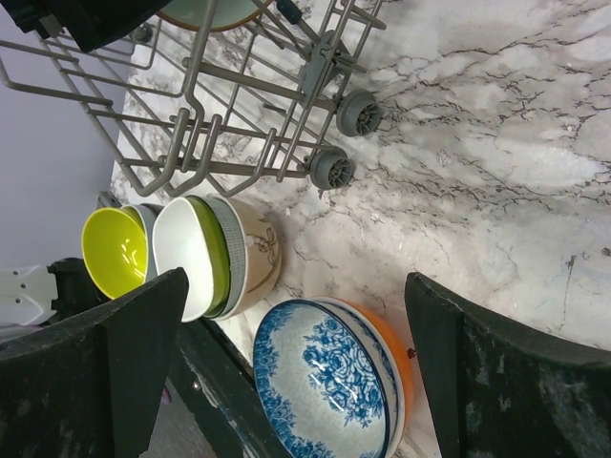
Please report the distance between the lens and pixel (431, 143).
approximately 262 mm
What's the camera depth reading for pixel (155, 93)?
approximately 575 mm
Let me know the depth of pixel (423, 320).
approximately 124 mm
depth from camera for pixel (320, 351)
approximately 294 mm
